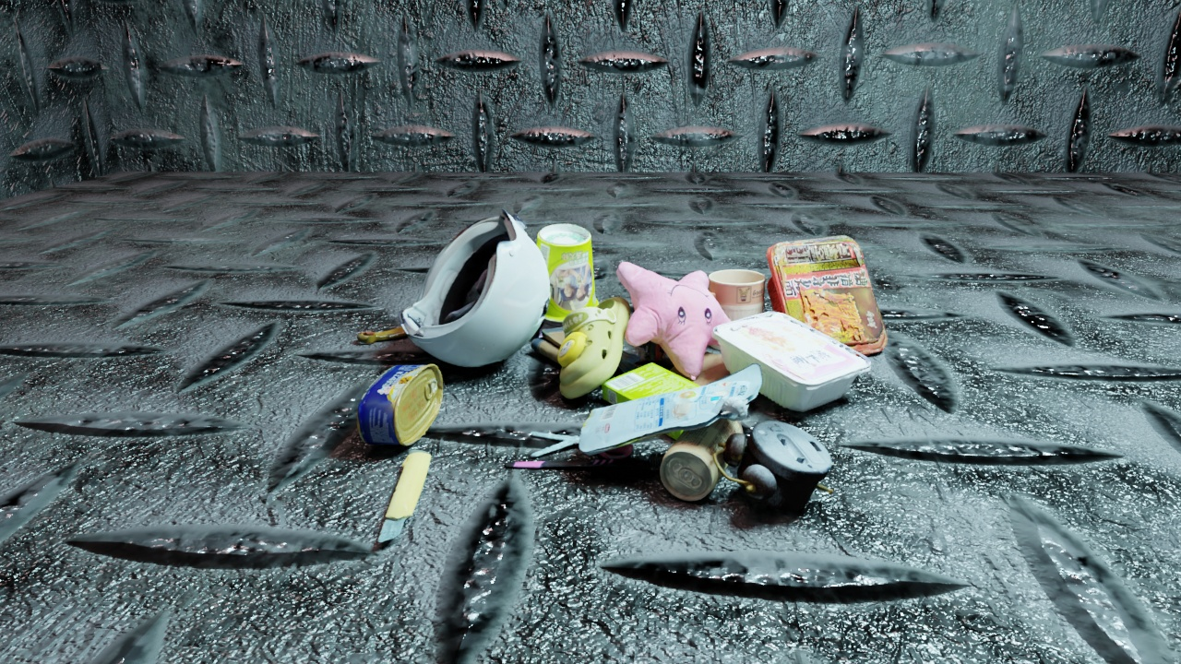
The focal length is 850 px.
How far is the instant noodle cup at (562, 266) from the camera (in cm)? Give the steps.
Edge pixels: (549, 224), (561, 322)
Actual size parallel to the image plane ≈ 14.9 cm
Size in pixels = sqrt((561 - 549)^2 + (322 - 224)^2) = 99 px
Distance = focal length * actual size / size in pixels = 850 * 14.9 / 99 = 127.9 cm
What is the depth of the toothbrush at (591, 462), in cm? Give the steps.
Edge pixels: (505, 464), (659, 461)
Actual size parallel to the image plane ≈ 16.6 cm
Size in pixels = sqrt((659 - 505)^2 + (464 - 461)^2) = 154 px
Distance = focal length * actual size / size in pixels = 850 * 16.6 / 154 = 91.6 cm
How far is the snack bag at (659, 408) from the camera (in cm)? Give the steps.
Edge pixels: (579, 439), (760, 387)
Actual size parallel to the image plane ≈ 19.8 cm
Size in pixels = sqrt((760 - 579)^2 + (439 - 387)^2) = 188 px
Distance = focal length * actual size / size in pixels = 850 * 19.8 / 188 = 89.5 cm
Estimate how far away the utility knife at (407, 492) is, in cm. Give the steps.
Edge pixels: (422, 450), (388, 543)
Actual size parallel to the image plane ≈ 9.9 cm
Size in pixels = sqrt((422 - 388)^2 + (543 - 450)^2) = 99 px
Distance = focal length * actual size / size in pixels = 850 * 9.9 / 99 = 85.0 cm
